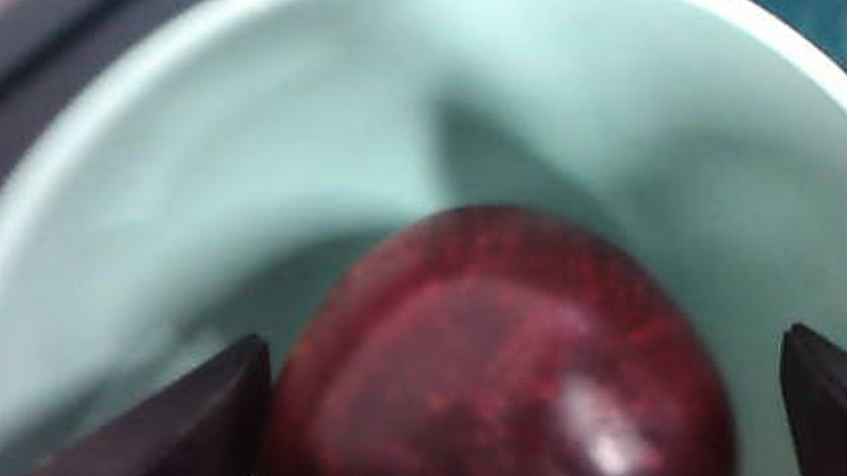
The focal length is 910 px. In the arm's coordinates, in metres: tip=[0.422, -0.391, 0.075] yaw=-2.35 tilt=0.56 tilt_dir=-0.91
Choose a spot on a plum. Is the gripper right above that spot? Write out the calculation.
Plum: pixel (499, 422)
Spot straight below the gripper: (537, 356)
Offset right in the picture ≈ -0.006 m
Offset up in the picture ≈ -0.006 m
Picture right, in the arm's axes = (cos(yaw), sin(yaw)) = (cos(-2.35), sin(-2.35)) = (-0.703, -0.711)
Picture up, in the arm's axes = (-sin(yaw), cos(yaw)) = (0.711, -0.703)
Move = offset right * picture right + offset up * picture up = -0.006 * (-0.703, -0.711) + (-0.006) * (0.711, -0.703) = (0.000, 0.008) m
New position = tip + move = (0.422, -0.391) + (0.000, 0.008) = (0.422, -0.383) m
Length of the move = sqrt(0.000^2 + 0.008^2) = 0.008 m
Lined up (within 0.02 m)? 0.008 < 0.02, so yes
